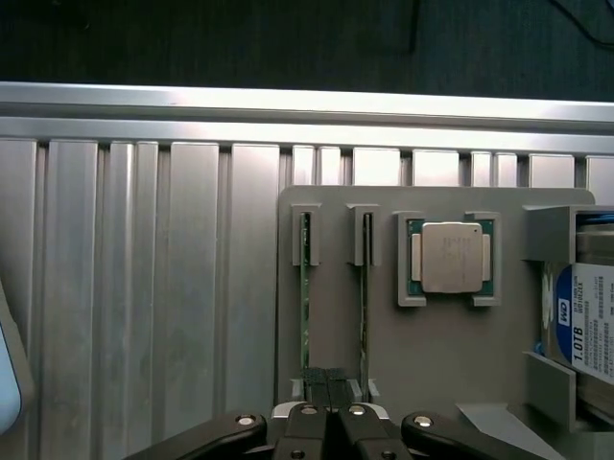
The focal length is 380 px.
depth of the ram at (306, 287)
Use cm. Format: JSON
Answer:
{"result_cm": 22.9}
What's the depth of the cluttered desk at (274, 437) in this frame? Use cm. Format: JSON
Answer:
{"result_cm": null}
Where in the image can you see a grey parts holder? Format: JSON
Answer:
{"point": [384, 325]}
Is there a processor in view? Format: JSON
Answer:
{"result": true}
